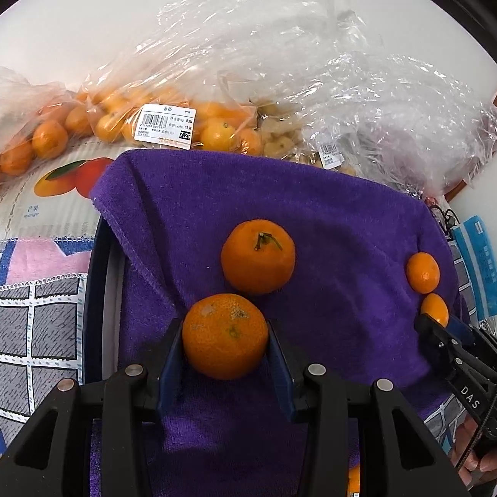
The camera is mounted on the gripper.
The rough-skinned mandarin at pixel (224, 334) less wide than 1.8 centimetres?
No

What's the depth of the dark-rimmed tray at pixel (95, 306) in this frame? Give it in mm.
101 millimetres

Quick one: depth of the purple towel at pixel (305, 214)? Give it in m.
0.179 metres

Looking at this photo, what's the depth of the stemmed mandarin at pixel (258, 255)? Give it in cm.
11.8 centimetres

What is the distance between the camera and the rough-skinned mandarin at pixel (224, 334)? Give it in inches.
3.7 inches

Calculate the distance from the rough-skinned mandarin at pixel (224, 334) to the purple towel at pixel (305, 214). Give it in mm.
127 millimetres

